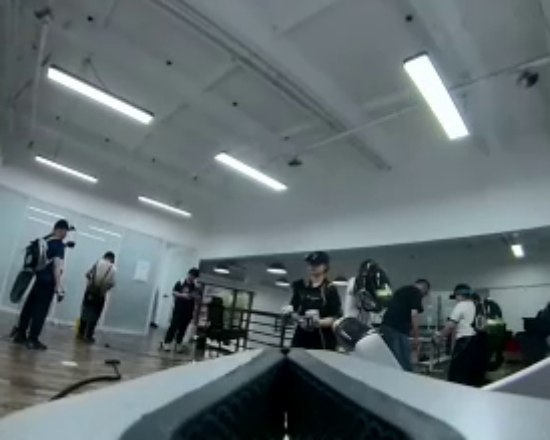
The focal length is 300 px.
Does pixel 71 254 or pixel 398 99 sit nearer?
pixel 398 99

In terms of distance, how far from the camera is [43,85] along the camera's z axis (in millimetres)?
4000

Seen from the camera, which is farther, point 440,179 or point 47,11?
point 440,179

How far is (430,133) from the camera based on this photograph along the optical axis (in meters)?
3.973

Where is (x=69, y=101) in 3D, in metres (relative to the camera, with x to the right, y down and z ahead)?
(-3.552, -1.993, 4.427)

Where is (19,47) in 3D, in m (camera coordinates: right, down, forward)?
(-3.610, -2.359, 3.132)

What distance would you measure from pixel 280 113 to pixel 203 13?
1.908m

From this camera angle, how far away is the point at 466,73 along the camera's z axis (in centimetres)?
254.9

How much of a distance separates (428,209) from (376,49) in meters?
2.611

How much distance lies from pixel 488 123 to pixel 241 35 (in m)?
3.152

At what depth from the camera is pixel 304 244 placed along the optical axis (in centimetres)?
578.9

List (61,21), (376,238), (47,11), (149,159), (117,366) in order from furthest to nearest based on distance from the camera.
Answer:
(149,159)
(376,238)
(117,366)
(61,21)
(47,11)

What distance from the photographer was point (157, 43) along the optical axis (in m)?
3.196

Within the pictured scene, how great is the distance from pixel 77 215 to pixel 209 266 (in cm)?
311.4

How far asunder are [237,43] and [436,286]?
19.187ft

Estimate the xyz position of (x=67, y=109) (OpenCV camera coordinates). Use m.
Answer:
(-3.770, -1.951, 4.673)

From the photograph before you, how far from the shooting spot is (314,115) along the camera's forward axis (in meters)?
3.845

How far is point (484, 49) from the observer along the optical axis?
2368 millimetres

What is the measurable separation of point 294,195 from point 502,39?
4601 mm

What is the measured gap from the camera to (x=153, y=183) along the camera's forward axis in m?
6.912

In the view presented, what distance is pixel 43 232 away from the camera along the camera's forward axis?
5.445m

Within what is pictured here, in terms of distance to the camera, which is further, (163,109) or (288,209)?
(288,209)

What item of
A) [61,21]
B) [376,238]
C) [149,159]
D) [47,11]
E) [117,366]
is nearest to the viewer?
[47,11]
